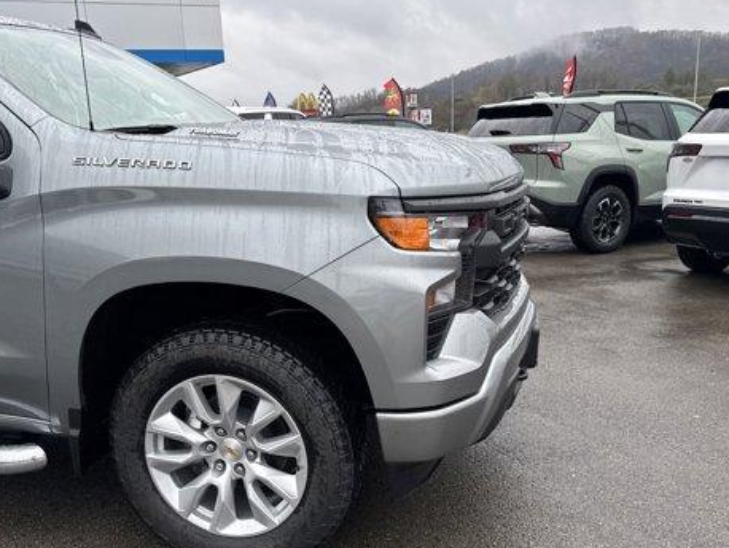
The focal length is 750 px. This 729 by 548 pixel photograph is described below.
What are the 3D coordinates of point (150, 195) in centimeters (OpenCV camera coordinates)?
(-67, -25, 233)

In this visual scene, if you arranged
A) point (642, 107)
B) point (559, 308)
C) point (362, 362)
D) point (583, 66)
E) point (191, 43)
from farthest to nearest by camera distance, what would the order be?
point (583, 66) → point (191, 43) → point (642, 107) → point (559, 308) → point (362, 362)

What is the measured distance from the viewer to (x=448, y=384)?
2.30m

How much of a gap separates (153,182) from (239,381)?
682 millimetres

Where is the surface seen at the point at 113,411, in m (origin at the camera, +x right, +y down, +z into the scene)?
(-0.86, 0.47, 2.53)

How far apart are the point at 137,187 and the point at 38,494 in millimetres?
1526

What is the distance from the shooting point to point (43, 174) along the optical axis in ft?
7.84

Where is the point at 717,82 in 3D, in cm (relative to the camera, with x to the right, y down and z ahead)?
(2077, -1128, 4624)

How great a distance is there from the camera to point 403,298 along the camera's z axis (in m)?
2.23

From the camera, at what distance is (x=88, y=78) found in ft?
9.77

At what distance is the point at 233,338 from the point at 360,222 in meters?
0.56

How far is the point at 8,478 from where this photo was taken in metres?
3.17

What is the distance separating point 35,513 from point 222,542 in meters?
0.91

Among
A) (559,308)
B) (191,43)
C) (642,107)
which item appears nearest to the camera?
(559,308)

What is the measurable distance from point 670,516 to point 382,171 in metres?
1.77

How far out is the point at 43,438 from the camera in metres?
2.59

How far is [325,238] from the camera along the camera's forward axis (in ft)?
7.41

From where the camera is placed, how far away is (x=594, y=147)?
8554mm

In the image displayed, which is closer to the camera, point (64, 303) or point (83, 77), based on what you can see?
point (64, 303)

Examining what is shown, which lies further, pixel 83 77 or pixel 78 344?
pixel 83 77

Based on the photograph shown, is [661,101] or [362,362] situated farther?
[661,101]

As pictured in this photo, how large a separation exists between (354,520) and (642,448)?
1489mm

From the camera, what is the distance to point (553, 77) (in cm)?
5630
